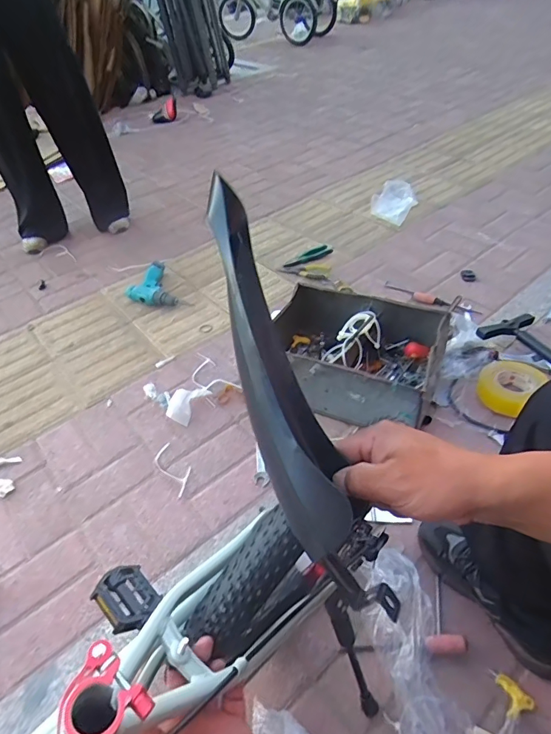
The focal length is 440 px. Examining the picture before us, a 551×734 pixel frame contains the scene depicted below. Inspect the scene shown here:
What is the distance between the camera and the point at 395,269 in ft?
4.742

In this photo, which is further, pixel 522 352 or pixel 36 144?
pixel 36 144

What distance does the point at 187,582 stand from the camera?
1.555 ft

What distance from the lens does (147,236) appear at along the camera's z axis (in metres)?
1.753

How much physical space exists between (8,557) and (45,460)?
0.744ft

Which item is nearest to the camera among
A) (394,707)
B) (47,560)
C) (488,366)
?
(394,707)

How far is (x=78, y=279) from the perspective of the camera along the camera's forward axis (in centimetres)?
148.3

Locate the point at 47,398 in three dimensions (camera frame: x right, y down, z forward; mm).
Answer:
(-604, 83, 1169)

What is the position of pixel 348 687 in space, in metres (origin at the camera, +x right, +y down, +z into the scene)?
(0.116, 0.515, 0.708)

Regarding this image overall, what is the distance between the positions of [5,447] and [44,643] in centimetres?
48.7

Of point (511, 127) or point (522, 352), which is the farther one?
point (511, 127)

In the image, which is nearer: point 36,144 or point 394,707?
point 394,707

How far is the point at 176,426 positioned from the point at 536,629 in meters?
0.781

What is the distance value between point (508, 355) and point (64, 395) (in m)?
1.166

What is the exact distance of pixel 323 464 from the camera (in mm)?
383

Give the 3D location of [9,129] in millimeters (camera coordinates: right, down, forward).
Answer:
(-932, -832, 1545)

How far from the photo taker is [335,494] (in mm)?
311

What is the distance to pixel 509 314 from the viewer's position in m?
1.211

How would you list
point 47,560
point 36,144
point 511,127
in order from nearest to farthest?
point 47,560 < point 36,144 < point 511,127

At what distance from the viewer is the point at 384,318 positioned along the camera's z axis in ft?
3.630

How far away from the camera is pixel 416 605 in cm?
68.9

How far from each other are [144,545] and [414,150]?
1937mm

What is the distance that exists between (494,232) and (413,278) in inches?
17.32
